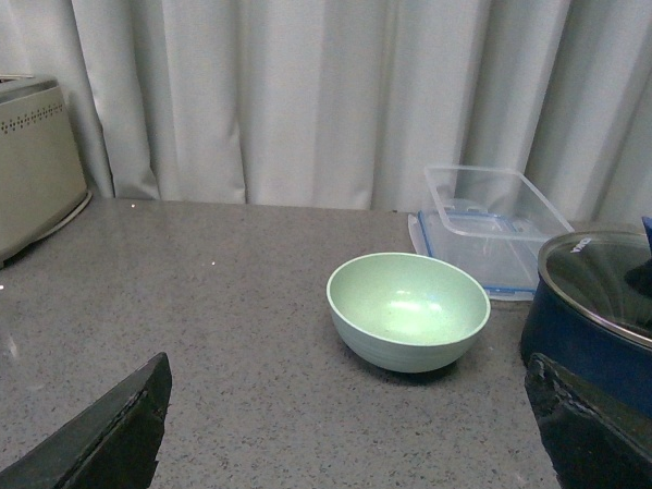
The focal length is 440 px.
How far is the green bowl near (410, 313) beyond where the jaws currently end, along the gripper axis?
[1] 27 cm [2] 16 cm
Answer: [1] 27 cm
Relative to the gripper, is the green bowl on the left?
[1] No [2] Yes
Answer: [1] No
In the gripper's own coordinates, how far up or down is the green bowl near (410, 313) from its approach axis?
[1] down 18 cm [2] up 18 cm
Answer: [1] down 18 cm
